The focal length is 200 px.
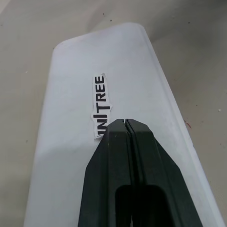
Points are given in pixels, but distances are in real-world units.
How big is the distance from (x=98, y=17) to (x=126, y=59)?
15.5 cm

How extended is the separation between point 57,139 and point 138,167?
62 mm

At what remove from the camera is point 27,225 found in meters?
0.086

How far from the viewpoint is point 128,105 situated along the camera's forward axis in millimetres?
113

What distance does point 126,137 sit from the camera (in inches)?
2.88

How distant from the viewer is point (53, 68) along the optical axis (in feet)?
0.505

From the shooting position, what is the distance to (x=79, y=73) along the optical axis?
0.139 metres

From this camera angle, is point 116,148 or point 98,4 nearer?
point 116,148

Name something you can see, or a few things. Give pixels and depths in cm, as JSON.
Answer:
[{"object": "logo", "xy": [100, 103], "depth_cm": 11.8}]

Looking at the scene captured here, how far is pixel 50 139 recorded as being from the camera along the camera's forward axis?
113 mm

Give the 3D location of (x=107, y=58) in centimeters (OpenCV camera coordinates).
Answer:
(-0.4, -4.0, 14.4)

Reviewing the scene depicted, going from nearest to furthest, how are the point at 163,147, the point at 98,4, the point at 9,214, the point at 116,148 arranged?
the point at 116,148, the point at 163,147, the point at 9,214, the point at 98,4

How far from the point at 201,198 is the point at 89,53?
0.396 ft

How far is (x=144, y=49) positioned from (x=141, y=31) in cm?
2.6

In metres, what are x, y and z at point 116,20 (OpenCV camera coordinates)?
(0.004, -0.115, 0.244)

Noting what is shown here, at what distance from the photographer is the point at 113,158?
0.213 ft

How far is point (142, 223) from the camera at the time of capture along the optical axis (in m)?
0.064

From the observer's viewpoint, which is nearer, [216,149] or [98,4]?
[216,149]
